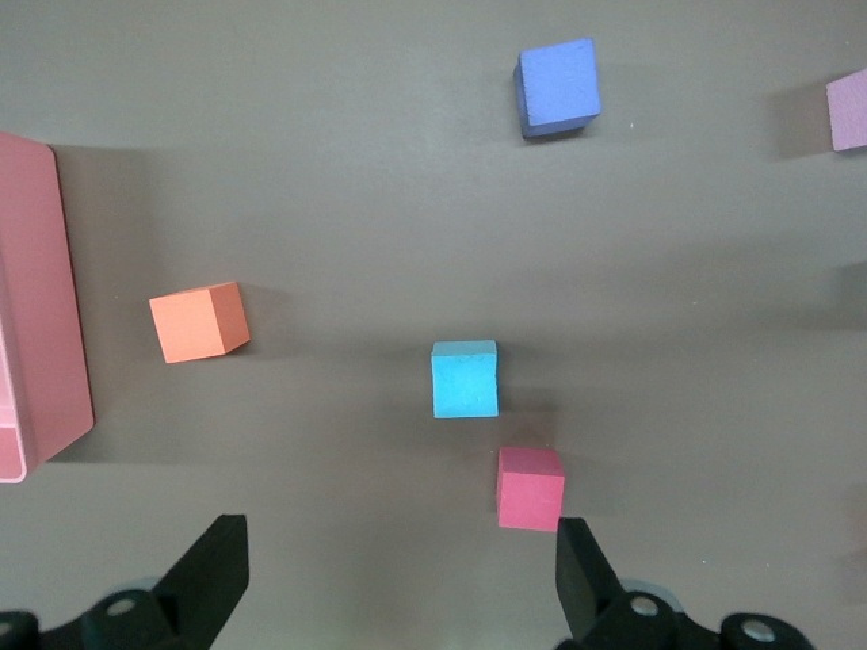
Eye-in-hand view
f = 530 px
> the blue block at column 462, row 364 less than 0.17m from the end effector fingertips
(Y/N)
N
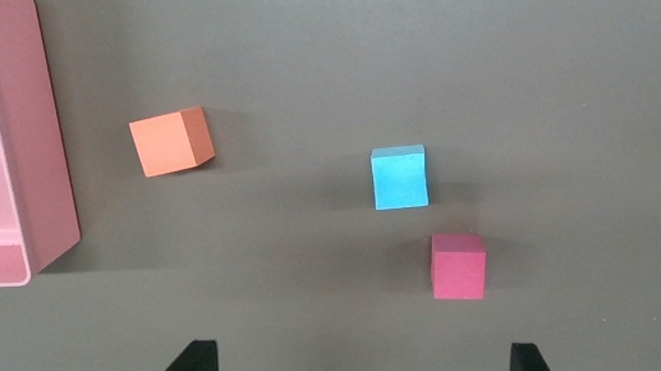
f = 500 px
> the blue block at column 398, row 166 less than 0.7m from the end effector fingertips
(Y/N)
Y
